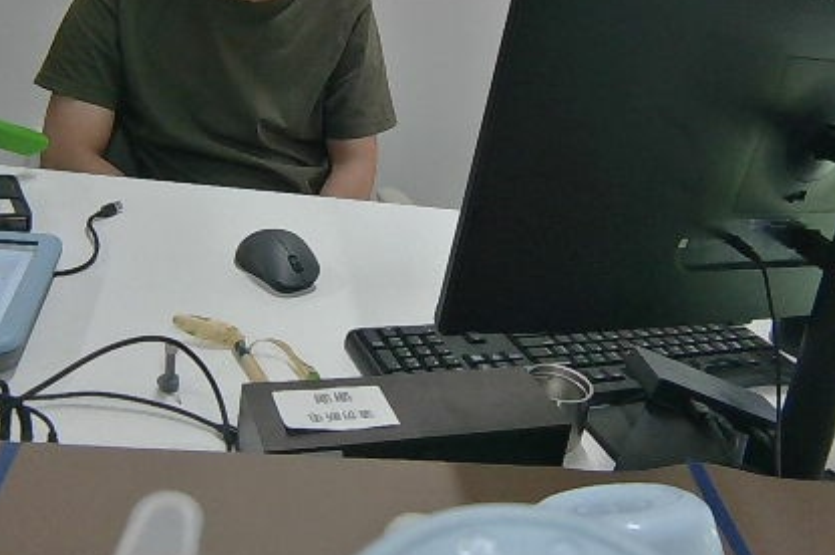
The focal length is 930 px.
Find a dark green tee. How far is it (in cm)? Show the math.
Pixel: (226, 91)
Opposite edges: (55, 40), (385, 81)
Size in the image = √((385 - 55)² + (81 - 40)²) = 333 px
True size ≈ 48.8 cm
Distance from the camera = focal length × true size / size in the image = 930 × 48.8 / 333 = 136.3 cm
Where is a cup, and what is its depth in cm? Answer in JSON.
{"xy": [566, 387], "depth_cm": 77.5}
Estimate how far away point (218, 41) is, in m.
1.361
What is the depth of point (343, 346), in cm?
86.0
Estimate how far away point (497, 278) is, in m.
0.632
